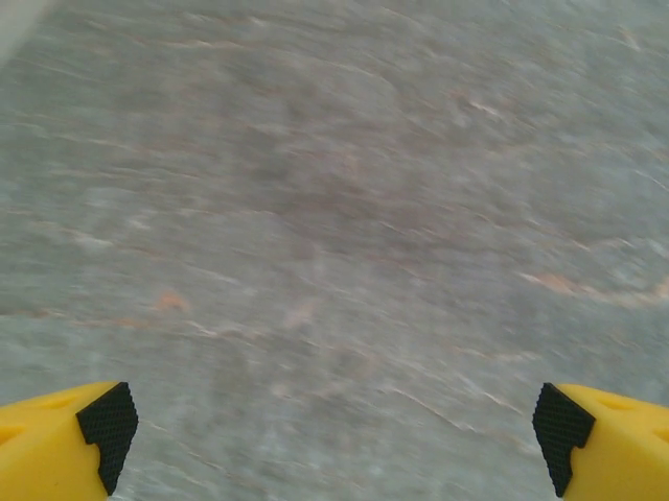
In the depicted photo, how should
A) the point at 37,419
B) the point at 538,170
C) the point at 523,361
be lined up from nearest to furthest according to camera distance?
1. the point at 37,419
2. the point at 523,361
3. the point at 538,170

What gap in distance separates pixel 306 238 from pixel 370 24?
0.167 m

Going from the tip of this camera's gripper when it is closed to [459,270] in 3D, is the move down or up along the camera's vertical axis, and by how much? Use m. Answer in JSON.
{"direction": "up", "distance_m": 0.023}

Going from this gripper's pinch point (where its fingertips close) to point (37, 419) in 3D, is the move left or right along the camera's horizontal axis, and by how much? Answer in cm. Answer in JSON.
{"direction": "left", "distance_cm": 5.3}

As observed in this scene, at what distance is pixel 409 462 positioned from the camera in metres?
0.230

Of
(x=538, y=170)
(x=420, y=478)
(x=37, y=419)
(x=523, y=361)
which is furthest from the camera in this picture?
(x=538, y=170)

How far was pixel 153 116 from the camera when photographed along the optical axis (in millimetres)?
261

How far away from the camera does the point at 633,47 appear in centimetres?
31.3

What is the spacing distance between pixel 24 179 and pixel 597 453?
0.979 feet

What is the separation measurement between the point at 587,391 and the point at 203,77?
0.897 ft

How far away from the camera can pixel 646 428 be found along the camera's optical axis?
0.069 metres

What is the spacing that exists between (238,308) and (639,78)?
336 millimetres

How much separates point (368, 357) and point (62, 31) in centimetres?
28.9

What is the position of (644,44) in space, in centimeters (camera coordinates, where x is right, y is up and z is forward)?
(24.3, 16.0, 31.5)

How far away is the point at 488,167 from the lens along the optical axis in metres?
0.277

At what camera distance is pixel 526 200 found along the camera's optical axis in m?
0.274

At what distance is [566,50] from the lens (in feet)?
1.005

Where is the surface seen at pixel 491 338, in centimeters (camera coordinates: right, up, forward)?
(9.9, -5.3, 25.1)

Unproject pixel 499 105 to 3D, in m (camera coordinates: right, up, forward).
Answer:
(0.120, 0.103, 0.289)

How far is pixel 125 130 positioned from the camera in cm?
25.7

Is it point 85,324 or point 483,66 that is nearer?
point 85,324

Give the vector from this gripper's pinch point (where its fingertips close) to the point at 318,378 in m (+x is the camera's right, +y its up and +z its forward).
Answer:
(-0.008, -0.038, 0.142)

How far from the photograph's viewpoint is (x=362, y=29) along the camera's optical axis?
0.292 m

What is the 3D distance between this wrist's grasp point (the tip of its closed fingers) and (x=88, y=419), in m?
0.050

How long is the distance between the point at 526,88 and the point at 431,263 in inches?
6.02

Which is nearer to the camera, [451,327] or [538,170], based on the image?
[451,327]

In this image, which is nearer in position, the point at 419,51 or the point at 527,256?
the point at 527,256
